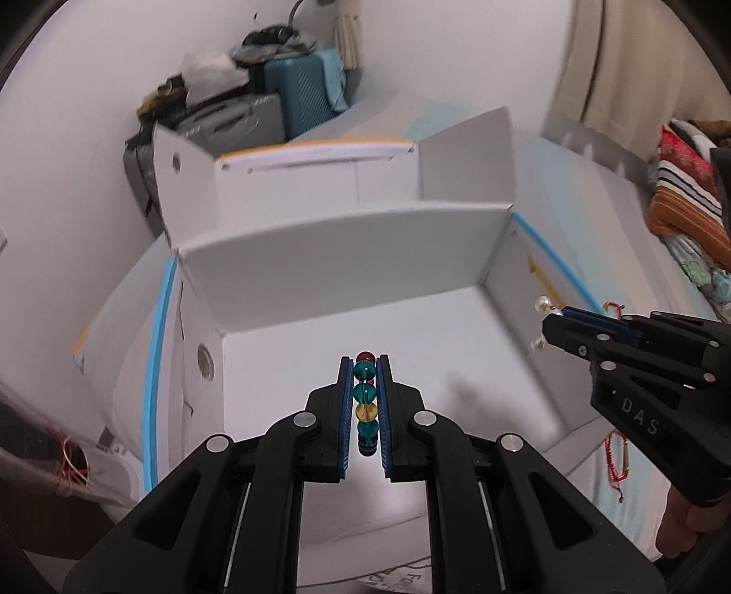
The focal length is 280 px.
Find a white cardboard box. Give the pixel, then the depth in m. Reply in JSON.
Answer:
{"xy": [347, 246], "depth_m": 0.246}

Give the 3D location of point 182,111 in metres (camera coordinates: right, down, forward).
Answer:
(-0.455, -0.476, 0.475)

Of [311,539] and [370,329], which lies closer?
[311,539]

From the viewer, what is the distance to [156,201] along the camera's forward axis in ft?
1.704

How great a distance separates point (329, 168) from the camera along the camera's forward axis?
414 mm

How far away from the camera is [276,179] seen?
397 mm

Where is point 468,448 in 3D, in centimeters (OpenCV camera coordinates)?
(2.8, 3.9, 6.3)

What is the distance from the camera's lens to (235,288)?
240 mm

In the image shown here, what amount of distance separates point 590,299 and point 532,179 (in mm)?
614

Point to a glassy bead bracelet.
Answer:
(367, 399)

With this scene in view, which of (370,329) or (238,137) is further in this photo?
(238,137)

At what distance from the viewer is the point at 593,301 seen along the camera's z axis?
18.2 centimetres

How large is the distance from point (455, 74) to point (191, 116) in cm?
97.9

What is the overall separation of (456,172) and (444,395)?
0.296 meters

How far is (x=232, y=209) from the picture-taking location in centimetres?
39.1

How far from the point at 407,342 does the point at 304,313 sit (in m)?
0.112

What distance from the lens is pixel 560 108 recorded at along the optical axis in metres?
0.669

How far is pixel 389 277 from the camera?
290 millimetres

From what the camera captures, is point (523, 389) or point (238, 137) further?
point (238, 137)
